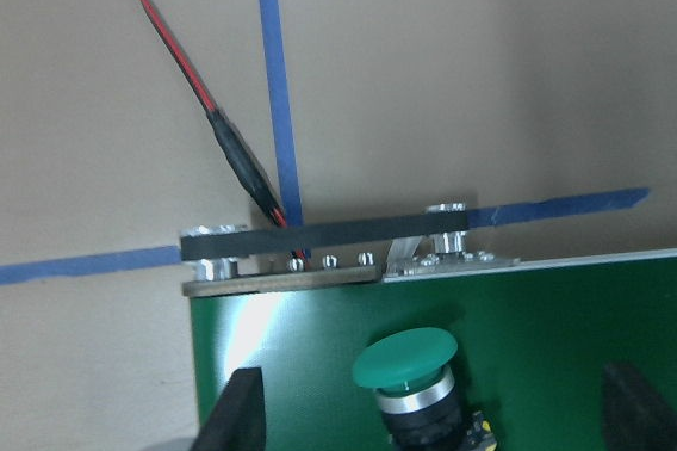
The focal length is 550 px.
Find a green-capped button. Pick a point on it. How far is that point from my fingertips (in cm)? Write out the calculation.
Where the fingertips would meet: pixel (427, 377), depth ≈ 16.0 cm
Green-capped button: pixel (403, 362), depth ≈ 21.0 cm
Ahead = object depth - fingertip depth = 21.0 - 16.0 = 5.0 cm
Right of the fingertips ≈ -0.5 cm
Down from the fingertips ≈ 1.2 cm
Distance = sqrt(ahead^2 + right^2 + down^2) = sqrt(5.0^2 + (-0.5)^2 + 1.2^2) = 5.2 cm
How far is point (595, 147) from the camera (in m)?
0.292
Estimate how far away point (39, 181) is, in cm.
29.2
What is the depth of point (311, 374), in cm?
21.5
